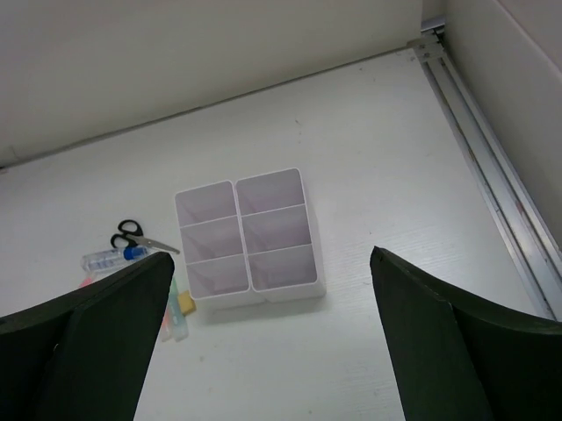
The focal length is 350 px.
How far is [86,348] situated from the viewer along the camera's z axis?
8.5 centimetres

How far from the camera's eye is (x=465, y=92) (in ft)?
2.079

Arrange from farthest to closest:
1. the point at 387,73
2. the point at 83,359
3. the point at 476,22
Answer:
the point at 387,73 → the point at 476,22 → the point at 83,359

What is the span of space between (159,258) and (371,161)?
522 mm

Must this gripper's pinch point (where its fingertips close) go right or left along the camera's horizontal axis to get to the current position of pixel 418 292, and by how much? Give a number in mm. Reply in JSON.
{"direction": "right", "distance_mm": 43}

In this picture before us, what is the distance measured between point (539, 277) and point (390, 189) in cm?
23.8

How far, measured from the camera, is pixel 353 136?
2.103 feet

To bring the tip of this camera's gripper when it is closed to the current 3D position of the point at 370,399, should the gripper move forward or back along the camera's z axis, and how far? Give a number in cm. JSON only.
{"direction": "forward", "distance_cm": 29.2}

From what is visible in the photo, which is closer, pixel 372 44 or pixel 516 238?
pixel 516 238

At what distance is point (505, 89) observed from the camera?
0.524m

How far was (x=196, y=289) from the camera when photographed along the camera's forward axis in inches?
20.19

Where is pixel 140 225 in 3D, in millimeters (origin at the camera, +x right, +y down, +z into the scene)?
(-280, 26, 678)

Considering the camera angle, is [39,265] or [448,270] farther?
[39,265]

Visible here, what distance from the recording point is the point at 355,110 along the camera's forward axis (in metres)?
0.669

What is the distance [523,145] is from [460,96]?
0.172 metres

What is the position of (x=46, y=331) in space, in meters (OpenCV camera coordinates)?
(-0.049, 0.025, 0.072)

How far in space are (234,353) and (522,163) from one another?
0.523 m

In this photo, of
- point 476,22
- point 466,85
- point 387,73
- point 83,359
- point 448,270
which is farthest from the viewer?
point 387,73

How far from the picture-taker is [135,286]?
0.114 m

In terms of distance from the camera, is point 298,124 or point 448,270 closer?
point 448,270

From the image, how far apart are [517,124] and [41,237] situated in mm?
918

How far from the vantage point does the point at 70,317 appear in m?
0.080

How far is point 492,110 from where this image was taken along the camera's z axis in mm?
580

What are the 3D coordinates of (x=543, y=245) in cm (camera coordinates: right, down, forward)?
(36.9, 4.6, 48.6)

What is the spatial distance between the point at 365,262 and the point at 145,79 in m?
0.593

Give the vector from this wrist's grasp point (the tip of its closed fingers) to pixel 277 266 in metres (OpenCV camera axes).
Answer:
(-0.003, 0.060, 0.365)

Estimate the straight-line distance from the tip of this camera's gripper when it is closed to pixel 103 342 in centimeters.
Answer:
7.3
